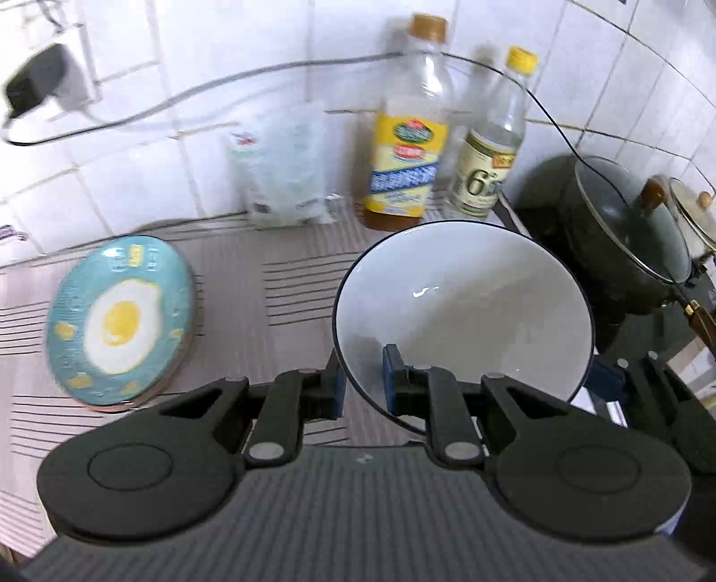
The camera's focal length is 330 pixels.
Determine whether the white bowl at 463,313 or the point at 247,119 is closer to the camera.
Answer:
white bowl at 463,313
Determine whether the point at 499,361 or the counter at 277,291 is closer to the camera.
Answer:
point at 499,361
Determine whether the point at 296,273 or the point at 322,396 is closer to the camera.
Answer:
point at 322,396
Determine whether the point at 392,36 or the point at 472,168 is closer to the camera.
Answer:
point at 392,36
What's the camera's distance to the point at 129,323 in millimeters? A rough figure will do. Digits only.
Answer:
307
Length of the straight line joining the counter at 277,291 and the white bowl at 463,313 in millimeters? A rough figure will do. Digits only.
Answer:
232
